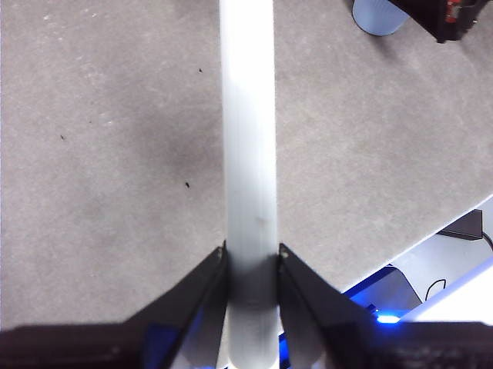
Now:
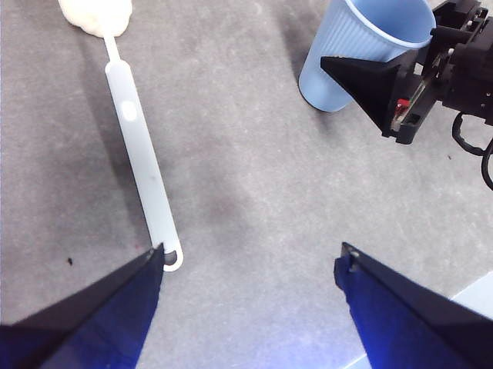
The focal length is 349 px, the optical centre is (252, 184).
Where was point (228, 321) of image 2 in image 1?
[310, 214]
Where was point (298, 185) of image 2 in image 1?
[353, 99]
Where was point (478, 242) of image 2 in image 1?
out of view
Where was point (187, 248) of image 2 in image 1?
hidden
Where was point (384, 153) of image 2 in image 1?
[434, 54]
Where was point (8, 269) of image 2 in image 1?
[149, 195]
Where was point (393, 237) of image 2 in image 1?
[453, 128]
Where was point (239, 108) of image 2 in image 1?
[290, 45]
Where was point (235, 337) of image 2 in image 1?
[318, 225]
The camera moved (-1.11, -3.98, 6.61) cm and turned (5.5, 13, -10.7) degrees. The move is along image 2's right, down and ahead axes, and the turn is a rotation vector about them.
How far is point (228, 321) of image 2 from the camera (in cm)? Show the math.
In image 1: (310, 214)
Lens distortion: small
Without the rotation = (310, 214) rotated by (-5.5, -13, 10.7) degrees = (221, 251)
Shift in y = 251 − 321 = -70 px
Pixels from centre = 251 − 184 = 67 px
Depth = (focal length × move down − pixels from centre × move ahead) / shift = (349 × (-3.98) − 67 × 6.61) / (-70) = (-1389.02 − 442.87) / (-70) = -1831.89 / (-70) = 26.2 cm
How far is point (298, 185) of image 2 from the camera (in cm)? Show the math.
In image 1: (353, 99)
Lens distortion: small
Without the rotation = (353, 99) rotated by (-5.5, -13, 10.7) degrees = (281, 148)
Shift in y = 148 − 185 = -37 px
Pixels from centre = 148 − 184 = -36 px
Depth = (focal length × move down − pixels from centre × move ahead) / shift = (349 × (-3.98) − (-36) × 6.61) / (-37) = (-1389.02 − (-237.96)) / (-37) = -1151.06 / (-37) = 31.1 cm
